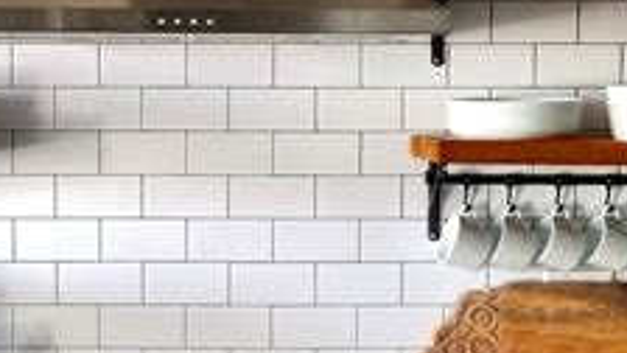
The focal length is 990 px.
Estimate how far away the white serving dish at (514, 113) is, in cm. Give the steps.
Opposite edges: (445, 120), (582, 113)
Physical size ≈ 26.6 cm
Size in pixels = √((582 - 445)² + (120 - 113)²) = 137 px
Distance = focal length · physical size / size in pixels = 990 · 26.6 / 137 = 192.2 cm
